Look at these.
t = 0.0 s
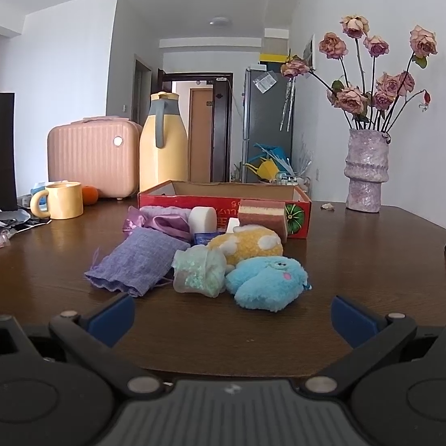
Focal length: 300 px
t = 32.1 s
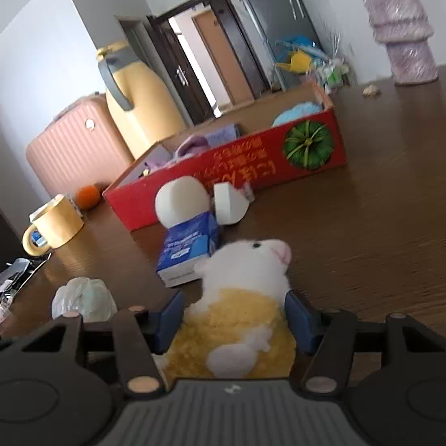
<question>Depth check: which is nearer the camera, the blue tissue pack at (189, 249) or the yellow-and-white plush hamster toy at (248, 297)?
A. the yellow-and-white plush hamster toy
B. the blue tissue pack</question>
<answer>A.</answer>
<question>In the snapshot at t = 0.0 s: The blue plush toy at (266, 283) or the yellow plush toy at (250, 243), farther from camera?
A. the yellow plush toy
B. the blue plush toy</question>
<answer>A.</answer>
